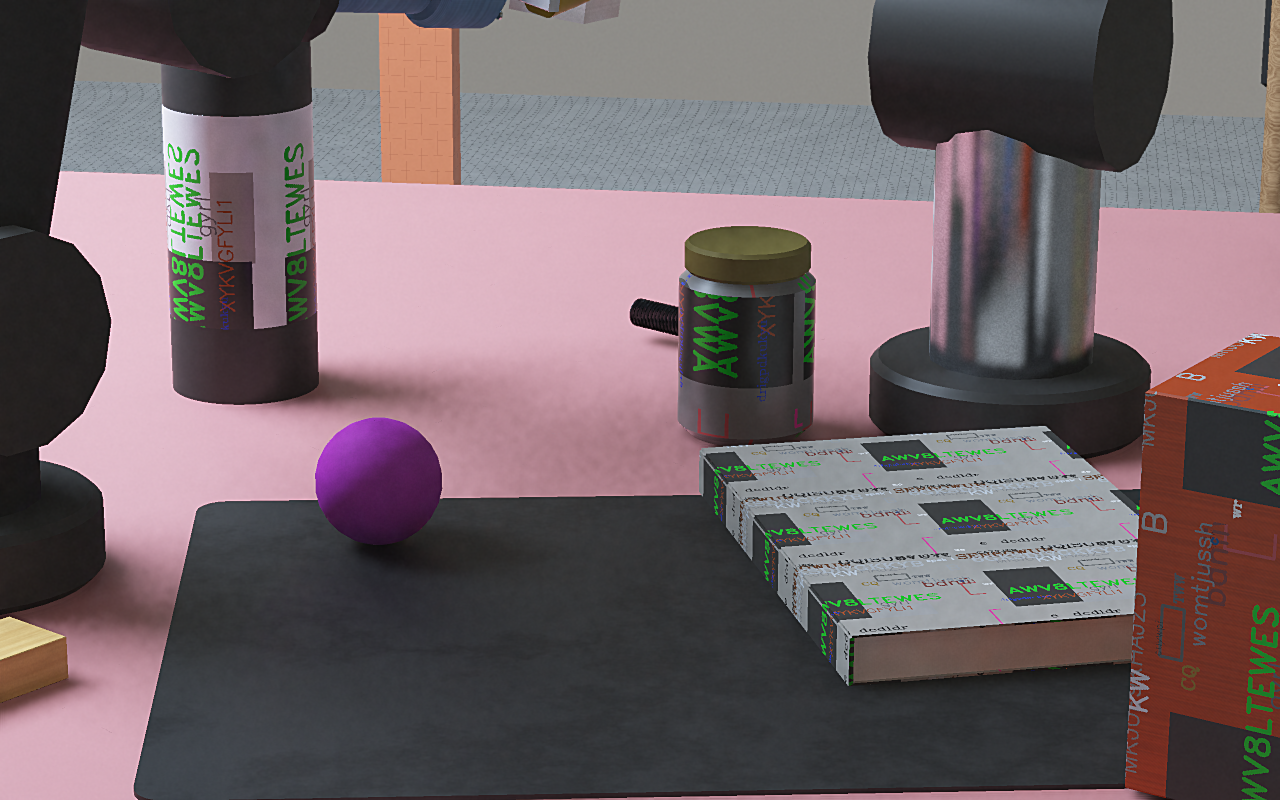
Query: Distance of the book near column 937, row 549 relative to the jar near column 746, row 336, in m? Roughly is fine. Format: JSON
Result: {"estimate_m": 0.2}
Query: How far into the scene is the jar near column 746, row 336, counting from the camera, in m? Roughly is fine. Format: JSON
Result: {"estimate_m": 1.6}
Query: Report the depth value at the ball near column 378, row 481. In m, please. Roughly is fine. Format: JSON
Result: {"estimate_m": 1.4}
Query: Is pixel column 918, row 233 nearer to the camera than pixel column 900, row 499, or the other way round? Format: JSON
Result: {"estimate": "pixel column 900, row 499"}
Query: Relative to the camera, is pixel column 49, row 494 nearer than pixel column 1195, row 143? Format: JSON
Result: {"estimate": true}
